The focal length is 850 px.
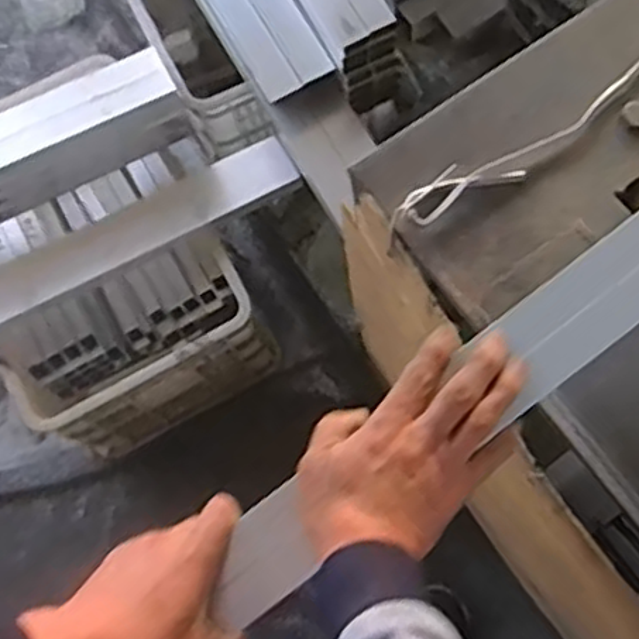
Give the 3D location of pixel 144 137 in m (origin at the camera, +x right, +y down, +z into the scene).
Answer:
(-0.242, -0.256, 1.250)

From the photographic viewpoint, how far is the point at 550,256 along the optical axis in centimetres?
64.9

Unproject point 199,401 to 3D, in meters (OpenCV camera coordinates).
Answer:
(-0.189, 0.133, 1.403)

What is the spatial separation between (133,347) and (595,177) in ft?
2.732

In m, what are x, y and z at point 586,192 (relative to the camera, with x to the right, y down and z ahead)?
(0.213, -0.101, 0.659)

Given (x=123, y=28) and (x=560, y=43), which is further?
(x=123, y=28)

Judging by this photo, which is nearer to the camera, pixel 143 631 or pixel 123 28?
pixel 143 631

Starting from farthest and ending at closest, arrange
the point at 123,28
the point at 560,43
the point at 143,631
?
the point at 123,28 > the point at 560,43 > the point at 143,631

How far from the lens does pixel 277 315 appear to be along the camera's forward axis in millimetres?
1507

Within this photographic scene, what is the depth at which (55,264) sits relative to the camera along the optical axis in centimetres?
121.5

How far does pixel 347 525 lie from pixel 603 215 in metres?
0.324

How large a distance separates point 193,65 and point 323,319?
19.34 inches

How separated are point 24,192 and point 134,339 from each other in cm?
25.3

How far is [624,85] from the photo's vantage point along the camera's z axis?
68.5 centimetres

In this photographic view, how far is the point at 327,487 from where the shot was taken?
0.532 m

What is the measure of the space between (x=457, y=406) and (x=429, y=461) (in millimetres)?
40

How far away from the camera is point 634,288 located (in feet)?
1.827

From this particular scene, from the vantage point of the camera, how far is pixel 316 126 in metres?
1.211

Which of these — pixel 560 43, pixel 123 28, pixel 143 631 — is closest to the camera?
pixel 143 631

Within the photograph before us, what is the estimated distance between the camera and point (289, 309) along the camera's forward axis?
1.502 meters

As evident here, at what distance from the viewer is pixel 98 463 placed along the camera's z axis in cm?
141.3

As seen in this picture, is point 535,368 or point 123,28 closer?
point 535,368

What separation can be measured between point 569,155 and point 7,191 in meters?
0.836
